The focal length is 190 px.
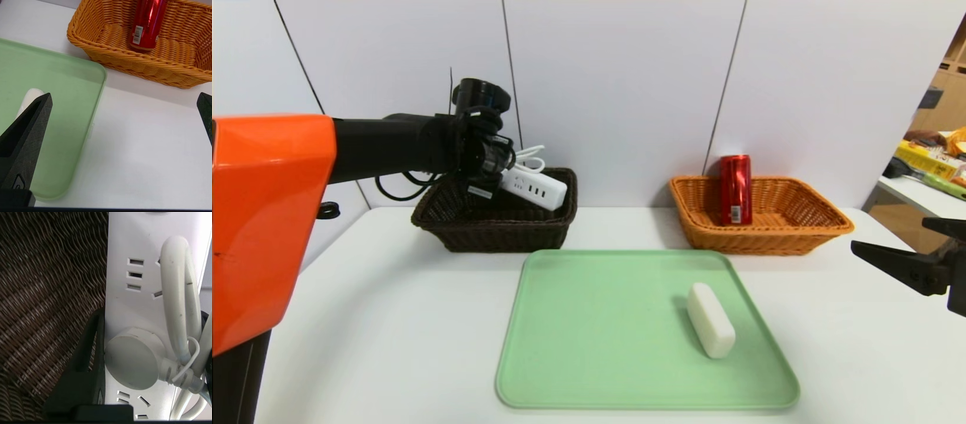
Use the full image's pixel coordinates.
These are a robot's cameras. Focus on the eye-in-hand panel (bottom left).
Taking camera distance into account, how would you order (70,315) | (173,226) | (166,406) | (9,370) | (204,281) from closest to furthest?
(173,226) → (166,406) → (204,281) → (9,370) → (70,315)

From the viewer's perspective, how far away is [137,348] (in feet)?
0.326

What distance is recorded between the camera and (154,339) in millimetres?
101

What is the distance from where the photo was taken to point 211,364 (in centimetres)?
9.0

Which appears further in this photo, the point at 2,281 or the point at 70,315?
the point at 70,315

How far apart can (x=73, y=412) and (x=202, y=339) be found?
0.224ft

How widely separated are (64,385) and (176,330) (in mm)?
54

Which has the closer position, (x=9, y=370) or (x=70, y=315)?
(x=9, y=370)

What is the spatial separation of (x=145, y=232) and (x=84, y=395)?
0.258 feet

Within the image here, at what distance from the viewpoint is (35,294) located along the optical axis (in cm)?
20.7

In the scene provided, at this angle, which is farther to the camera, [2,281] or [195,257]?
[2,281]

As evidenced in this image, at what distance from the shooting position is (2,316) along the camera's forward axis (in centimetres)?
18.7

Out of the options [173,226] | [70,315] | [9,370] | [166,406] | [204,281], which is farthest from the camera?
[70,315]

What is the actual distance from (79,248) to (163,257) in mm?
154

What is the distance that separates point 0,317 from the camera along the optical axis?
18.6cm

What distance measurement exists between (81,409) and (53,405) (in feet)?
0.041

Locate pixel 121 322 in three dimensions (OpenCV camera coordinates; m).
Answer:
(0.010, 0.003, 0.112)

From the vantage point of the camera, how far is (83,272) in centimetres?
23.5

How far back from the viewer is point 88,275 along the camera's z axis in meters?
0.235

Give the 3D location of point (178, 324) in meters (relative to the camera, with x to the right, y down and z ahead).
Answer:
(0.034, 0.003, 0.084)

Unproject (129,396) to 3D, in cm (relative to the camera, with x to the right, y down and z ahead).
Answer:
(1.6, 5.3, 12.7)

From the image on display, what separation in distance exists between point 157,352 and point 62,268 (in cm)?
16.5

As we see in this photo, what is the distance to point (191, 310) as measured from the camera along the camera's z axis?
90 millimetres
